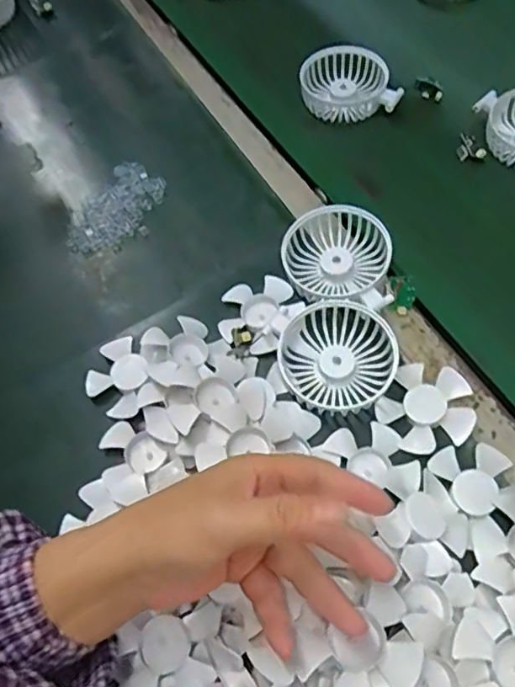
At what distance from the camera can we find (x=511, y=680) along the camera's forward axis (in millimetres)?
316

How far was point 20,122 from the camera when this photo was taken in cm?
66.1

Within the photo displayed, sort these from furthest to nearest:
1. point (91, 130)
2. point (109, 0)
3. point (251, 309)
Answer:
1. point (109, 0)
2. point (91, 130)
3. point (251, 309)

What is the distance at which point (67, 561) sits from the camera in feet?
0.962

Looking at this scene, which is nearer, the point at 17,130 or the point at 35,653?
the point at 35,653

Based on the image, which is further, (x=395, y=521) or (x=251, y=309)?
(x=251, y=309)

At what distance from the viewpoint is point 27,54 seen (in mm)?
706

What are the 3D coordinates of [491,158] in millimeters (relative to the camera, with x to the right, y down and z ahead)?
(230, -182, 562)

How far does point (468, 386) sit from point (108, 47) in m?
0.584

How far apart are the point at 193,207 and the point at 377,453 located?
0.294 meters

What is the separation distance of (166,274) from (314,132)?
22.9cm

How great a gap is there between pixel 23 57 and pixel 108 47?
4.00 inches

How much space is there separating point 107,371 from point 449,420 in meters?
0.269

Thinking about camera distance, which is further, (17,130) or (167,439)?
(17,130)

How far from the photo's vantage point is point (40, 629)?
0.958 feet

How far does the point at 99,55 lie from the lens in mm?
700

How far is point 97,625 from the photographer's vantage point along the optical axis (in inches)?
11.88

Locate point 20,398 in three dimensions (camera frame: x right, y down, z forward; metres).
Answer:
(-0.199, 0.046, 0.500)

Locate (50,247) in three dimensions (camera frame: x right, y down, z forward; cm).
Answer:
(-24.2, -11.3, 69.4)

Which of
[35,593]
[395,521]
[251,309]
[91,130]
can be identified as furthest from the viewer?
[91,130]

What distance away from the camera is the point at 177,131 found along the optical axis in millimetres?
615

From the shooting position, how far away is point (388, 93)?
1.947 ft

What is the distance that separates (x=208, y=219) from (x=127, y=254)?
8.2 centimetres
